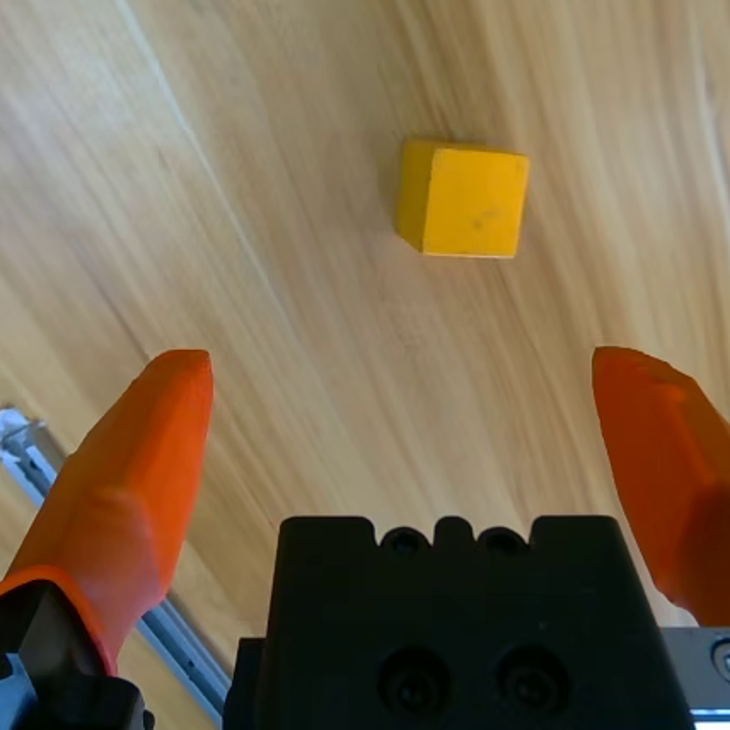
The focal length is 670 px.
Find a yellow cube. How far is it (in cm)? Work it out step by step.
Pixel: (463, 196)
Edges: (401, 194), (523, 207)
Size in pixels = √((523 - 401)² + (207 - 194)²) = 123 px
Real size ≈ 5.0 cm
Distance from the camera = focal length · real size / size in pixels = 670 · 5.0 / 123 = 27.2 cm
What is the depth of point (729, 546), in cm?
10.3
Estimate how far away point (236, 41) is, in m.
0.251
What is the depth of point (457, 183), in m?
0.252
